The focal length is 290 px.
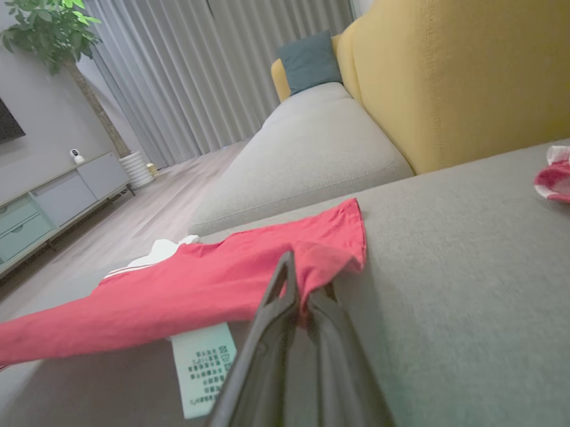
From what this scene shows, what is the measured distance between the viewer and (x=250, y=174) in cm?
80.0

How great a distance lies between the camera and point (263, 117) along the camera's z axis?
3.75 meters

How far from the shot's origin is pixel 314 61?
256.0cm

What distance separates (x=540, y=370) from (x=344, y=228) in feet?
0.69

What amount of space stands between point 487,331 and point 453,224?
0.422 feet

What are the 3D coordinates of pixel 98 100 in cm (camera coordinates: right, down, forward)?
(-198.2, -119.8, 327.2)

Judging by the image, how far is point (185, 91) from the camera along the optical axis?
12.248ft

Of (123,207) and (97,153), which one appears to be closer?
(123,207)

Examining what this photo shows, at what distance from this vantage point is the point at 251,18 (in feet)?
10.89

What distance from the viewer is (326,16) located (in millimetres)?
3227

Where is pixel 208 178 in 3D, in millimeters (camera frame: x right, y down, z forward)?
(-676, -303, 2661)

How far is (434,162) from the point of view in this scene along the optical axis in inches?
22.15

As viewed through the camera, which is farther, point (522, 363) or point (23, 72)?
point (23, 72)

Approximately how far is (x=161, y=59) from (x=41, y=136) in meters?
1.60

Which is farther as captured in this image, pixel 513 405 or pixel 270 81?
pixel 270 81

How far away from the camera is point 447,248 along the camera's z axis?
0.26 m

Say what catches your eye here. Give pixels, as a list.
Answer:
- garment (206, 285)

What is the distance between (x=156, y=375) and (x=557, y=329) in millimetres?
310
